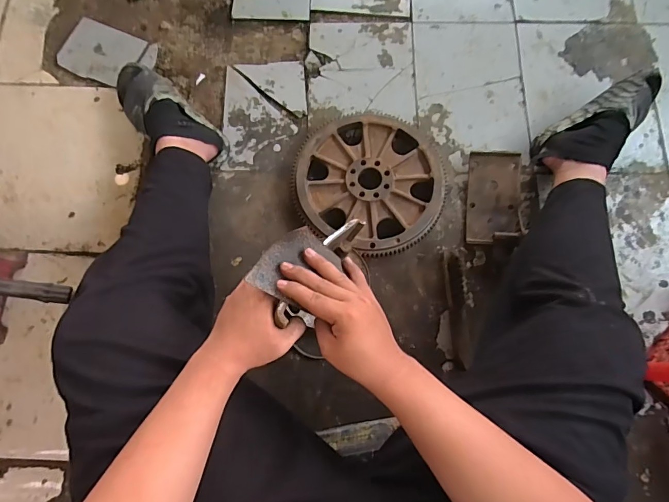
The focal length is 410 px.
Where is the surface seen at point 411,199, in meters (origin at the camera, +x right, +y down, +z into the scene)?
(0.156, -0.106, 0.826)

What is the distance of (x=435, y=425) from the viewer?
0.424 m

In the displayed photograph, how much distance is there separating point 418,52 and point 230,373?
2.683 feet

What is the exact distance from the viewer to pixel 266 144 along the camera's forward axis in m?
0.882

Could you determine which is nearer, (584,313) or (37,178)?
(584,313)

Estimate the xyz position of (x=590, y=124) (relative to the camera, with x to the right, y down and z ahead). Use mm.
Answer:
(500, -246, 791)

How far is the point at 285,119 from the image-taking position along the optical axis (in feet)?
2.948

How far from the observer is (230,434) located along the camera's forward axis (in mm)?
477

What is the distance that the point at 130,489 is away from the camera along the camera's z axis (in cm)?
36.2

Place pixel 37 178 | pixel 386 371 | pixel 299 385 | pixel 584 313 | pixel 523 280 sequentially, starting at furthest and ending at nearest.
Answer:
pixel 37 178
pixel 299 385
pixel 523 280
pixel 584 313
pixel 386 371

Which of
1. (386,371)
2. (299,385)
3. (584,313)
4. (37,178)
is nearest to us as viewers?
(386,371)

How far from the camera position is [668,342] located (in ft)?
2.518

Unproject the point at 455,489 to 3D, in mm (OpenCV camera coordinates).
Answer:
(122, 240, 408)

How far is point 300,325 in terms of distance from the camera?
46.8cm

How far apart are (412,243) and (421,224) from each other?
4.2cm

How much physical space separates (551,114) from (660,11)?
1.174 ft

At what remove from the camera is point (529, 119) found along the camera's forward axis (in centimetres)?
89.2

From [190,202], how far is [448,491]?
23.24 inches

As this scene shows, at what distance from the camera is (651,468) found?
72.5cm

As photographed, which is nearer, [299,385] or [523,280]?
[523,280]

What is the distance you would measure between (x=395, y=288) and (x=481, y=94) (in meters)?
0.481

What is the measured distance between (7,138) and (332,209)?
0.716 metres

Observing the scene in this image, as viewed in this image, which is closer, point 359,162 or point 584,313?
point 584,313
